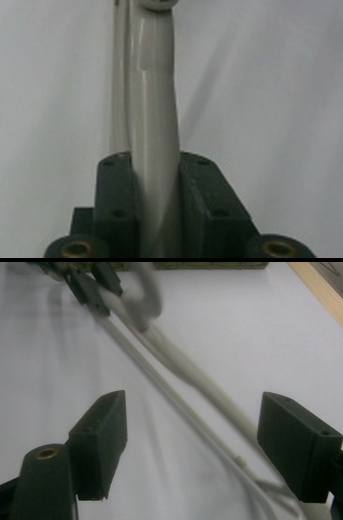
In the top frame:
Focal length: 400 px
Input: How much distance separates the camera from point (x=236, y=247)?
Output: about 0.078 metres
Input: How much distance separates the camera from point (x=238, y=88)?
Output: about 0.219 metres
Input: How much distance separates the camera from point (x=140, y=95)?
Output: about 0.119 metres
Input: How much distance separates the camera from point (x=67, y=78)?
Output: about 0.237 metres
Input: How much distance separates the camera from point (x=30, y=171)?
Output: about 0.204 metres
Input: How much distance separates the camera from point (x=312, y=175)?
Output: about 0.188 metres
